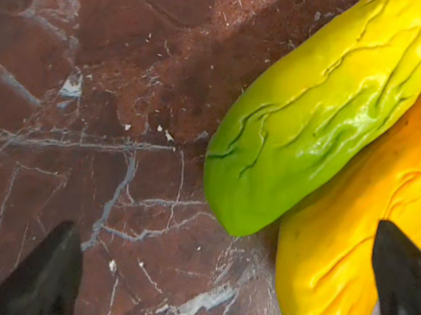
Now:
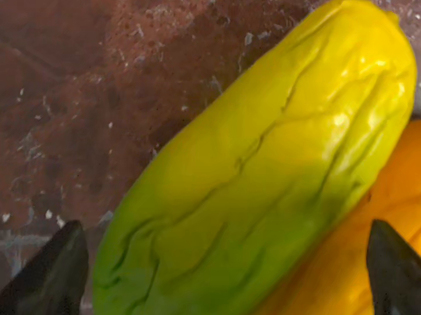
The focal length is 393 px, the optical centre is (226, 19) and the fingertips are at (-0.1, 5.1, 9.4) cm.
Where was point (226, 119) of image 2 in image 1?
[319, 45]
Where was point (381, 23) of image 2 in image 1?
out of view
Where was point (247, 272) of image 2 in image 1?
[328, 148]
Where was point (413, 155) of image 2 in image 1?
out of view
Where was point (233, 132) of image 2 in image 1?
[324, 52]
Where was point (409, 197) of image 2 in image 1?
out of view
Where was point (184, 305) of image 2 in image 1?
[283, 169]
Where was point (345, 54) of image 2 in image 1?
[399, 11]
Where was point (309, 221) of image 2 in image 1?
[371, 117]
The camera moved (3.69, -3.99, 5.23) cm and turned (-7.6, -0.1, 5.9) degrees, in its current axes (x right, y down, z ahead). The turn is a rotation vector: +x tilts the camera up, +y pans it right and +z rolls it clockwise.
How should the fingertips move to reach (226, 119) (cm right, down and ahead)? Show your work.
Same point in image 1: (319, 45)
Lens distortion: small
Corrected for the turn = (319, 45) rotated by (7.6, 0.1, -5.9) degrees = (319, -17)
Shift in y = -17 - 119 = -136 px
Pixels from centre = -17 - 19 = -36 px
Depth = (focal length * move down - pixels from centre * move ahead) / shift = (393 * (-3.99) - (-36) * 5.23) / (-136) = (-1568.07 - (-188.28)) / (-136) = -1379.79 / (-136) = 10.1 cm
Right of the camera: about 0.0 cm
Down from the camera: about 2.4 cm
From the fingertips = (right, down, depth) - fingertips = (0.0, 2.4, 10.1) - (-0.1, 5.1, 9.4) = (0.1, -2.7, 0.7) cm
Between the fingers? no
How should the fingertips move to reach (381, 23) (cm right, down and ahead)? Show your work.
Same point in image 1: out of view, so can't triangulate
Estimated depth: about 10.7 cm
Right of the camera = (x - centre x) * depth / focal length = (381 - 226) * 10.7 / 393 = 4.2 cm
Down from the camera = (y - centre y) * depth / focal length = (23 - 19) * 10.7 / 393 = 0.1 cm
From the fingertips = (right, down, depth) - fingertips = (4.2, 0.1, 10.7) - (-0.1, 5.1, 9.4) = (4.3, -5.0, 1.3) cm
Between the fingers? no
